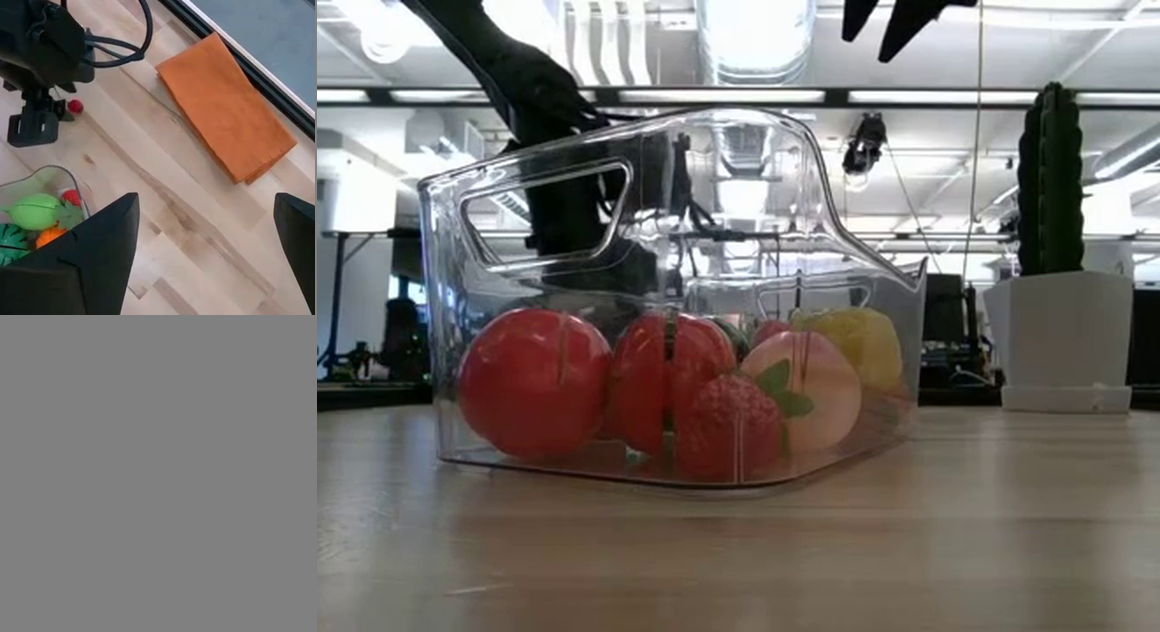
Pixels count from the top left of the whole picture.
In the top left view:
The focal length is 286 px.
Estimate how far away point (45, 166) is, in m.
0.426
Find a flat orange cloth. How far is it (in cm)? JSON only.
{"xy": [226, 105], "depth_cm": 46.0}
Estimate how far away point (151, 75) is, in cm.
47.4
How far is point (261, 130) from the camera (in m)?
0.454
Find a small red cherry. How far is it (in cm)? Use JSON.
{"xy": [73, 107], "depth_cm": 44.3}
